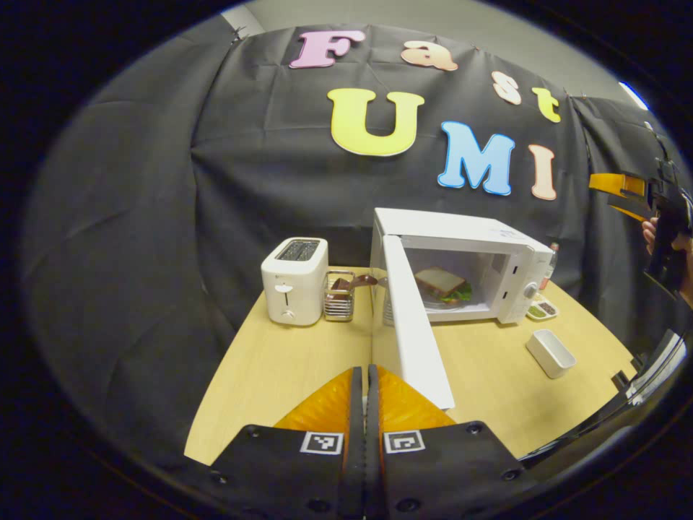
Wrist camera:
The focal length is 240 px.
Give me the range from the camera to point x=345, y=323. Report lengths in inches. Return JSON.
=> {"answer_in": 22.9}
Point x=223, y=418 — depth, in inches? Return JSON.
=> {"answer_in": 10.8}
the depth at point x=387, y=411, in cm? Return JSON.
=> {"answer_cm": 8.5}
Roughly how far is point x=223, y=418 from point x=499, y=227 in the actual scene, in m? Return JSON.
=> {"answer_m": 0.875}
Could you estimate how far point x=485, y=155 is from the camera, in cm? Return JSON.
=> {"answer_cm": 74.6}
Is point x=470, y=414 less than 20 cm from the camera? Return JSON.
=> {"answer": false}
